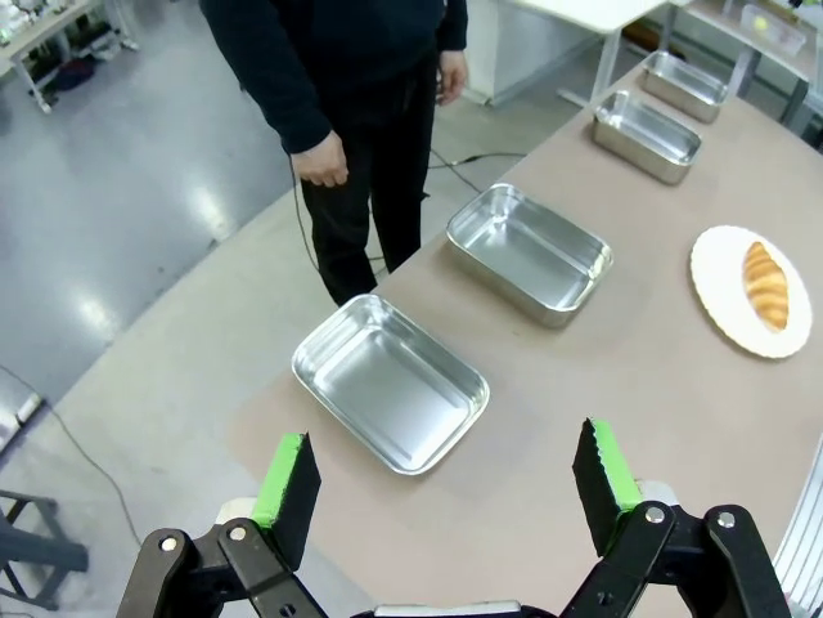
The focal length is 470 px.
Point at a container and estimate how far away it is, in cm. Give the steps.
Position in the image: (530, 254)
Edges: (466, 207), (589, 294)
Size in the image = √((589 - 466)² + (294 - 207)²) = 151 px
Real size ≈ 18.8 cm
Distance = focal length × real size / size in the image = 470 × 18.8 / 151 = 58.5 cm
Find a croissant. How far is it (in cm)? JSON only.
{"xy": [764, 277], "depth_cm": 52.1}
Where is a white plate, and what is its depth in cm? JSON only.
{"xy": [718, 254], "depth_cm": 57.6}
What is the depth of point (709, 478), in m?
0.432
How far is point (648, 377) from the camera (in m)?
0.499
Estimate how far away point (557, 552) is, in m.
0.410
